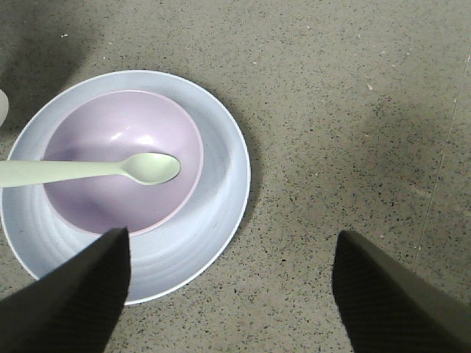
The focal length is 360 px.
(1) Should the gripper move to the right or to the left in order to pull away from the bowl at (121, 124)?
Solution: Right.
(2) Direction in the image for moving the bowl at (121, 124) to the plate at (172, 253)? Answer up or down.
Solution: Down.
(3) Can you tell me whether moving the gripper 0.5 meters forward would leave its fingertips short of the bowl at (121, 124)? Return a boolean.
Solution: False
(4) Would 0.4 meters of travel straight ahead put the fingertips further forward than the plate at (172, 253)? Return a boolean.
Solution: True
